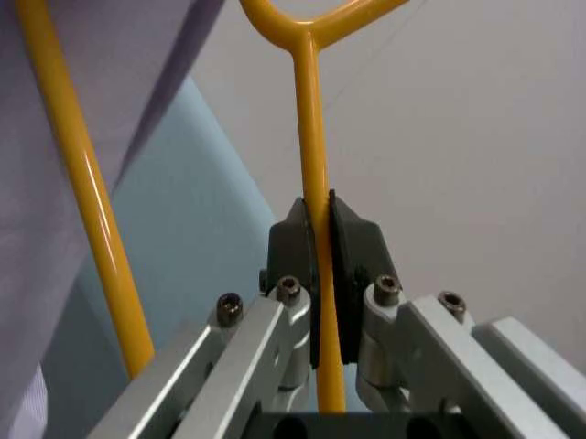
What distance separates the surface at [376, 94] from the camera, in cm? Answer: It's about 67.4 cm away.
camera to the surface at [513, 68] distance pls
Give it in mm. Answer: 658 mm.
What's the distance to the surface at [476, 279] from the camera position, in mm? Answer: 665 mm from the camera.
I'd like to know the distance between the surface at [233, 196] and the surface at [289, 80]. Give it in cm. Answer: It's about 23.7 cm.
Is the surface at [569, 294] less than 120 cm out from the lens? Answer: Yes.
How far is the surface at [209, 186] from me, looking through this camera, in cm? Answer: Maybe 62.4 cm.
